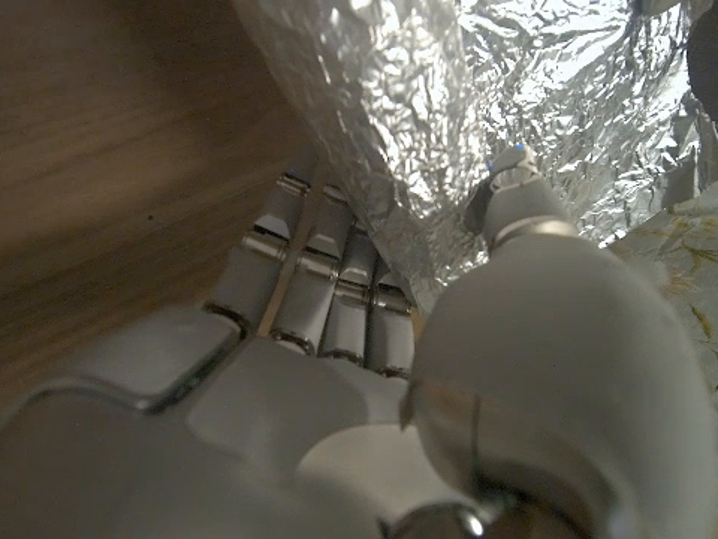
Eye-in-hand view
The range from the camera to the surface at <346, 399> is 2.6 in.
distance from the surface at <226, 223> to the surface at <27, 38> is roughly 4.7 in
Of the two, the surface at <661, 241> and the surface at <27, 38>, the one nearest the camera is the surface at <27, 38>.
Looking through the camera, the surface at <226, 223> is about 9.3 in away.
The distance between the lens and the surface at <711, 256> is 20.6 in.
